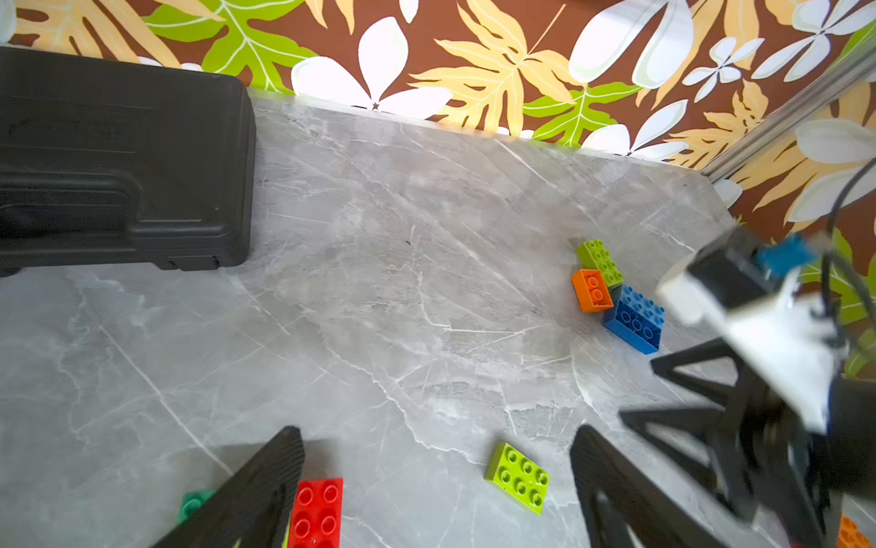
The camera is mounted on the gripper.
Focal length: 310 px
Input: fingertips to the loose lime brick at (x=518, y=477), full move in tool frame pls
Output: 7.2 centimetres right, 18.2 centimetres down, 10.0 centimetres forward
